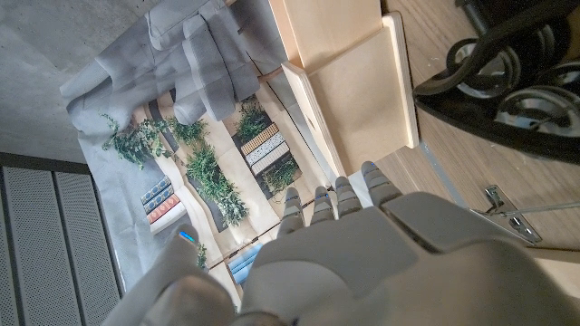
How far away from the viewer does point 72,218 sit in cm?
121.0

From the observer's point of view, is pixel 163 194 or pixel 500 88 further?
pixel 163 194

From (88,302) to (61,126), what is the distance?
884mm

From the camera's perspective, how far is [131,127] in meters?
0.68

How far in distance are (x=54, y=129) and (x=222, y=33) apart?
113.2cm

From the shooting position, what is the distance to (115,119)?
2.369 feet

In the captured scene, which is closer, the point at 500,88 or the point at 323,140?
the point at 500,88

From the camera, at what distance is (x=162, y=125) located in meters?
0.65

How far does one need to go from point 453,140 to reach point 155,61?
0.97 meters

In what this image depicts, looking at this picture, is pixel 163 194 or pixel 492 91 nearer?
pixel 492 91

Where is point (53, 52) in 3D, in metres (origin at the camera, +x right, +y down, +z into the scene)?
(-0.964, -0.448, 0.838)

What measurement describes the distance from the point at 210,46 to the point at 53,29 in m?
0.63

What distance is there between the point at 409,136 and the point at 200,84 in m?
0.65

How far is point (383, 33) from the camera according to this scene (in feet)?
0.66

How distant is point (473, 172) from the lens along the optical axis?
204 mm

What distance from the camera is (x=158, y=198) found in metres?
0.68

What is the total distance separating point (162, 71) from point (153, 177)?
0.38 m

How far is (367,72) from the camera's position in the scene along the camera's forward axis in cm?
21.6

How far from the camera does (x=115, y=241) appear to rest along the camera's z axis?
0.69 meters

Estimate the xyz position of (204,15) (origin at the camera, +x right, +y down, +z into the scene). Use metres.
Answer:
(-0.311, -0.535, 0.763)

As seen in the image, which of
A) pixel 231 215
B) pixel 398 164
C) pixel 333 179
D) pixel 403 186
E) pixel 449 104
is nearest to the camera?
pixel 449 104

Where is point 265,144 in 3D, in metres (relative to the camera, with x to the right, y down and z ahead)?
(-0.063, -0.068, 0.593)

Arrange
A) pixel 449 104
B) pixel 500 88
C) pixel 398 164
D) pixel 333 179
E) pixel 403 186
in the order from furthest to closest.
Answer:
pixel 333 179 → pixel 403 186 → pixel 398 164 → pixel 449 104 → pixel 500 88
